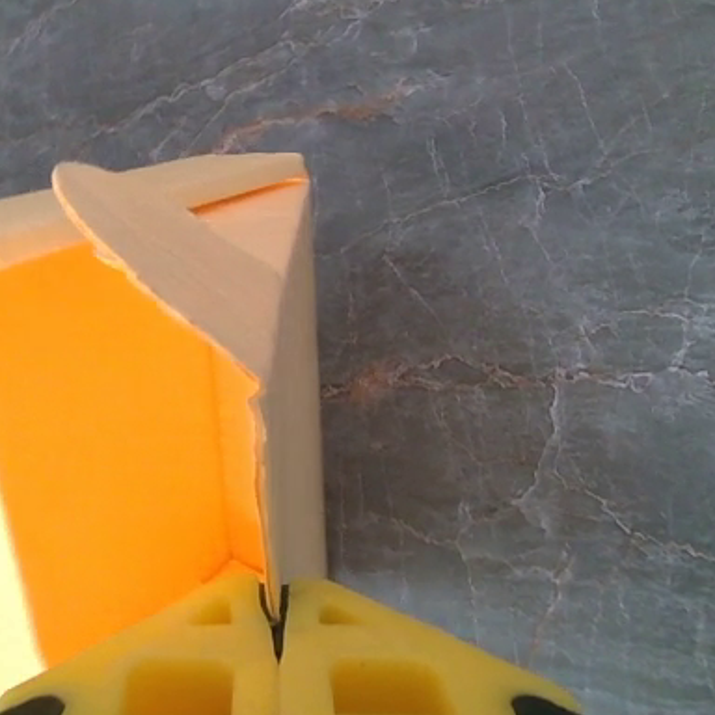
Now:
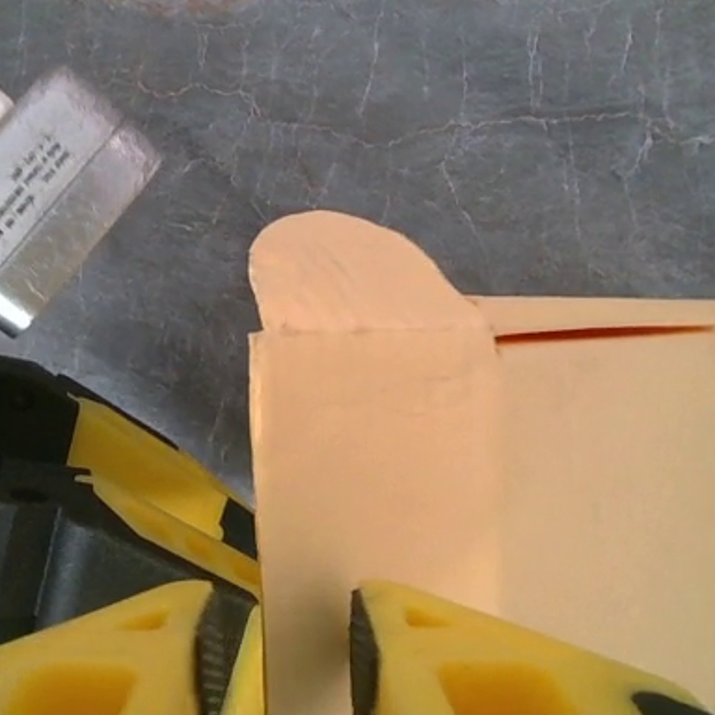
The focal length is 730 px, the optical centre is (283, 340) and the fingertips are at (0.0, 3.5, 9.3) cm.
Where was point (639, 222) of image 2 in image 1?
[553, 260]
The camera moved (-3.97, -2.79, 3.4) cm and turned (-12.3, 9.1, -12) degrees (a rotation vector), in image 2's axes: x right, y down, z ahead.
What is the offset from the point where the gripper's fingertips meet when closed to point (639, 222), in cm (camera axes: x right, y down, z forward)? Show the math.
Match in image 1: (553, 260)
Lens distortion: small
Corrected for the turn = (553, 260) rotated by (12.3, -9.1, 12) degrees = (462, 150)
Parallax in x = 462 - 639 = -177 px
Pixels from centre = 462 - 283 = 179 px
Depth = (focal length * move right - pixels from centre * move ahead) / parallax = (730 * (-3.97) - 179 * 3.4) / (-177) = (-2898.1 - 608.6) / (-177) = -3506.7 / (-177) = 19.8 cm
Right of the camera = (x - centre x) * depth / focal length = (639 - 283) * 19.8 / 730 = 9.7 cm
Down from the camera = (y - centre y) * depth / focal length = (222 - 340) * 19.8 / 730 = -3.2 cm
From the fingertips = (right, down, depth) - fingertips = (9.7, -3.2, 19.8) - (0.0, 3.5, 9.3) = (9.7, -6.7, 10.5) cm
Is that point where the fingertips would close? no
